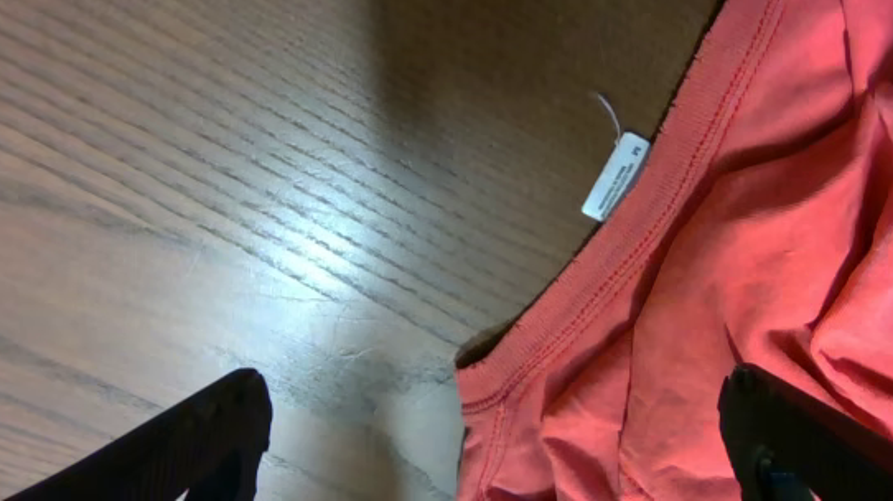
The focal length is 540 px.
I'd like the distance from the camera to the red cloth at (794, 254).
17.2cm.

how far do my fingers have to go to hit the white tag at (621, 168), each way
Right by 4.4cm; up by 0.2cm; forward by 10.2cm.

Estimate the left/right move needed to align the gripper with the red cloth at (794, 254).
Right by 9.7cm.

